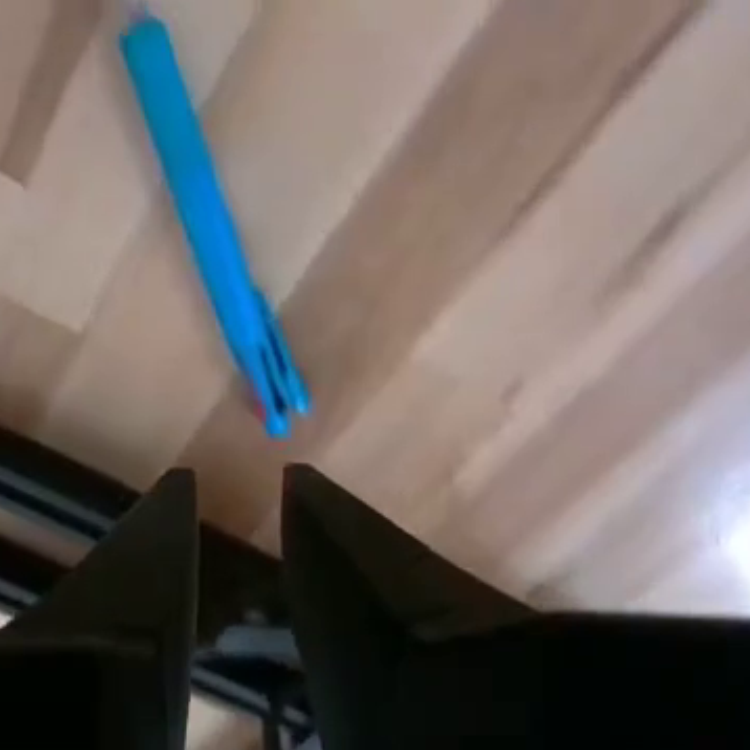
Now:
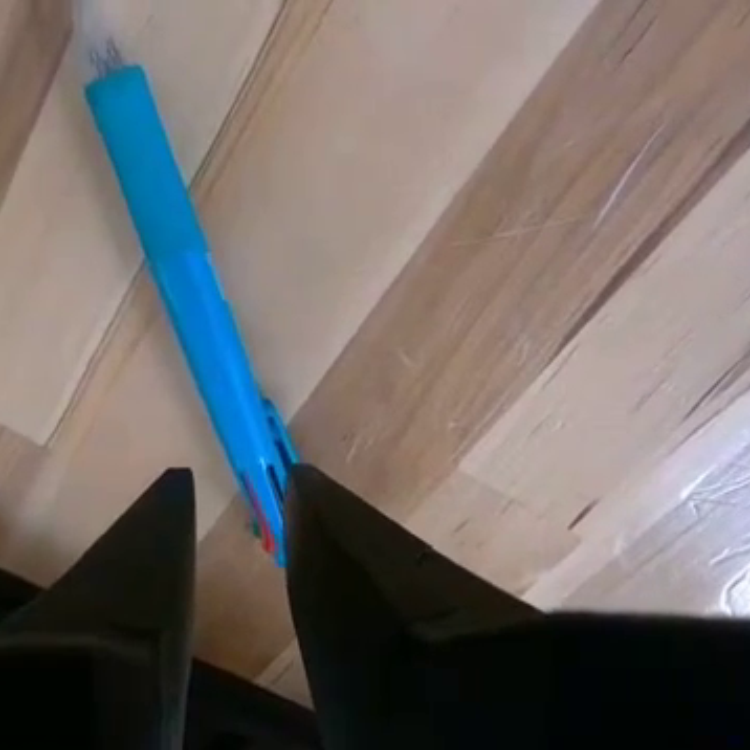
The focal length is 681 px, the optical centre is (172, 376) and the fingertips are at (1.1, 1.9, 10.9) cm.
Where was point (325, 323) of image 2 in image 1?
[306, 227]
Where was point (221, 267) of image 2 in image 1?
[223, 183]
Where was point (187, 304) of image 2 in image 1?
[197, 215]
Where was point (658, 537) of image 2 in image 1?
[575, 411]
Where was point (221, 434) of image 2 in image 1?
[221, 319]
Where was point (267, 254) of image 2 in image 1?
[260, 172]
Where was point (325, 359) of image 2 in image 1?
[306, 255]
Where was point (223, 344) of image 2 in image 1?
[225, 247]
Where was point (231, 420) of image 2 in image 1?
[230, 308]
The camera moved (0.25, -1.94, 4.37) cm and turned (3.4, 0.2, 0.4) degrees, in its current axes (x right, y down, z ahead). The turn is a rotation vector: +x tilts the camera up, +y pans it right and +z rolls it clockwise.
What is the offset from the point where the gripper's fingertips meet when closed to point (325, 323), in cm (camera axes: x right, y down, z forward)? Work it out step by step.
In image 1: (306, 227)
Lens distortion: small
Without the rotation = (306, 227) rotated by (-3.4, -0.2, -0.4) degrees = (301, 268)
Parallax in y = 268 − 323 = -55 px
Pixels from centre = 268 − 376 = -108 px
Depth = (focal length × move down − pixels from centre × move ahead) / parallax = (681 × (-1.94) − (-108) × 4.37) / (-55) = (-1321.14 − (-471.96)) / (-55) = -849.18 / (-55) = 15.4 cm
Right of the camera = (x − centre x) × depth / focal length = (325 − 172) × 15.4 / 681 = 3.5 cm
Down from the camera = (y − centre y) × depth / focal length = (323 − 376) × 15.4 / 681 = -1.2 cm
From the fingertips = (right, down, depth) − fingertips = (3.5, -1.2, 15.4) − (1.1, 1.9, 10.9) = (2.4, -3.1, 4.5) cm
Would the fingertips close on that exact spot? no
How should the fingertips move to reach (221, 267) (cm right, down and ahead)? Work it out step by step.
In image 1: (223, 183)
Lens distortion: small
Without the rotation = (223, 183) rotated by (-3.4, -0.2, -0.4) degrees = (219, 226)
Parallax in y = 226 − 267 = -41 px
Pixels from centre = 226 − 376 = -150 px
Depth = (focal length × move down − pixels from centre × move ahead) / parallax = (681 × (-1.94) − (-150) × 4.37) / (-41) = (-1321.14 − (-655.5)) / (-41) = -665.64 / (-41) = 16.2 cm
Right of the camera = (x − centre x) × depth / focal length = (221 − 172) × 16.2 / 681 = 1.2 cm
Down from the camera = (y − centre y) × depth / focal length = (267 − 376) × 16.2 / 681 = -2.6 cm
From the fingertips = (right, down, depth) − fingertips = (1.2, -2.6, 16.2) − (1.1, 1.9, 10.9) = (0.1, -4.5, 5.3) cm
Would the fingertips close on that exact spot? no
